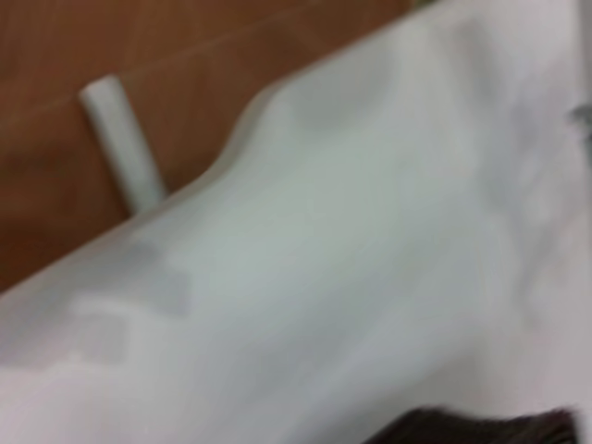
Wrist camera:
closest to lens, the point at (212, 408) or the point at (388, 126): point at (212, 408)
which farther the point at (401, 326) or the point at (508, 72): point at (508, 72)
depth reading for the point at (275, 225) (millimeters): 284
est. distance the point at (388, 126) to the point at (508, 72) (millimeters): 145
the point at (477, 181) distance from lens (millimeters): 408
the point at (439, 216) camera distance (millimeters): 380
